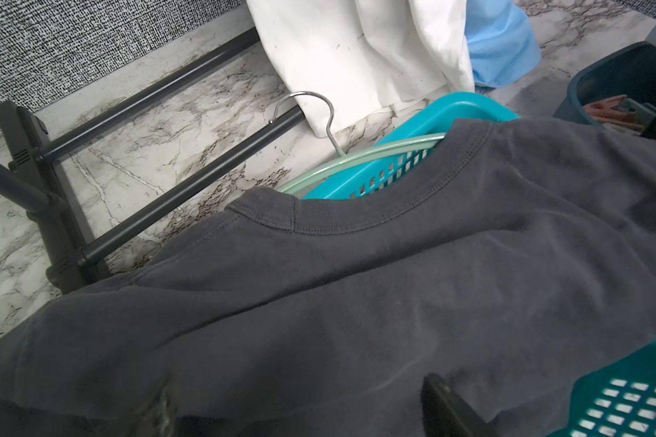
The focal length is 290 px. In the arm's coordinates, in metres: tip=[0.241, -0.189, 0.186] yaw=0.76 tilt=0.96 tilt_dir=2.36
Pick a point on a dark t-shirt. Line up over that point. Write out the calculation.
Dark t-shirt: pixel (362, 301)
Going straight down, the gripper lands at: (297, 389)
Error right in the picture ~ 0.037 m
Error up in the picture ~ 0.041 m
Picture right, in the arm's axes = (cos(yaw), sin(yaw)) = (cos(0.76), sin(0.76)) = (0.725, 0.689)
Picture up, in the arm's axes = (-sin(yaw), cos(yaw)) = (-0.689, 0.725)
Move = error right * picture right + error up * picture up = 0.037 * (0.725, 0.689) + 0.041 * (-0.689, 0.725) = (-0.001, 0.055) m
Target = tip + move = (0.241, -0.189) + (-0.001, 0.055) = (0.240, -0.134) m
Length of the move = sqrt((-0.001)**2 + 0.055**2) = 0.055 m
Already lined up (within 0.02 m)? 0.055 >= 0.02, so no
